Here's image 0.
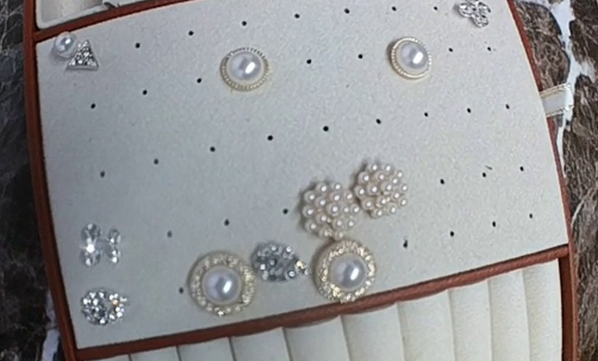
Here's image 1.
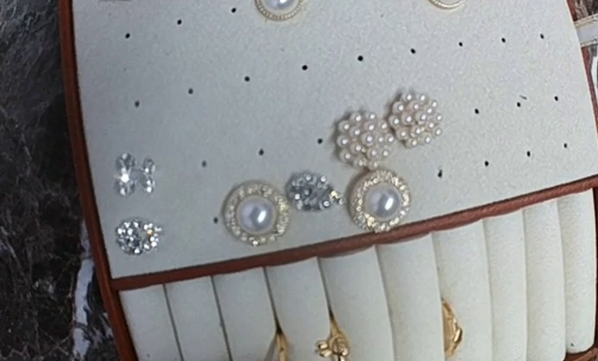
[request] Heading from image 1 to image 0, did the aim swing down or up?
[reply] Up
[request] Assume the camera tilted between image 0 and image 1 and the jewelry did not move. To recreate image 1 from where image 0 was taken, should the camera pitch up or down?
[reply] Down
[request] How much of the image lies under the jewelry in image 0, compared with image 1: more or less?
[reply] Less
